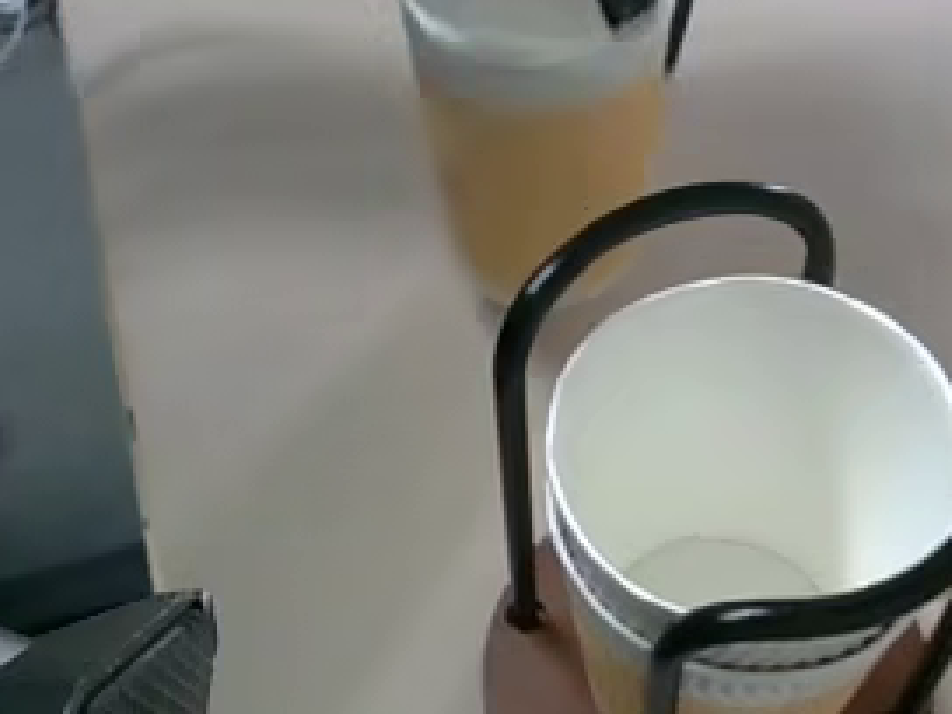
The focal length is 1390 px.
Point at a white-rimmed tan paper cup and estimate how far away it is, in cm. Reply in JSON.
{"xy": [540, 103], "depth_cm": 32.2}
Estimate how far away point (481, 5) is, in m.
0.344
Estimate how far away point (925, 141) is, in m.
0.416
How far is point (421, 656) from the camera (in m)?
0.339
